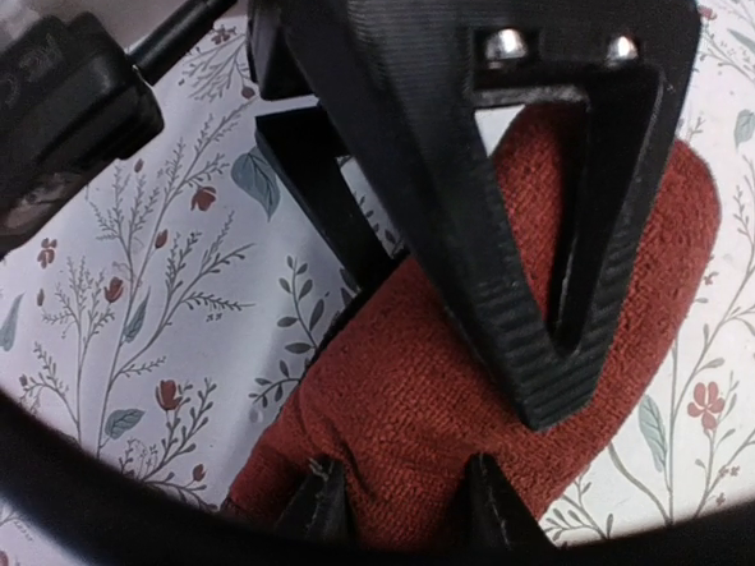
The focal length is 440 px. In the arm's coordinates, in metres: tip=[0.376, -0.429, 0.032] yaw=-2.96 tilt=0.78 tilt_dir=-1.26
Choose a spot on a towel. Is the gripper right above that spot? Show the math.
Towel: at (396, 403)
Spot straight below the gripper: (406, 473)
Offset right in the image ≈ 0.000 m
Offset up in the image ≈ 0.017 m
Image right, in the arm's axes = (cos(yaw), sin(yaw)) = (cos(-2.96), sin(-2.96)) = (-0.984, -0.181)
Image up, in the arm's axes = (-sin(yaw), cos(yaw)) = (0.181, -0.984)
Move = offset right * image right + offset up * image up = 0.000 * (-0.984, -0.181) + 0.017 * (0.181, -0.984) = (0.003, -0.017) m
Goal = tip + move = (0.376, -0.429) + (0.003, -0.017) = (0.379, -0.446) m
Distance to move = sqrt(0.003^2 + (-0.017)^2) = 0.017 m
Lined up (within 0.02 m)? 0.017 < 0.02, so yes
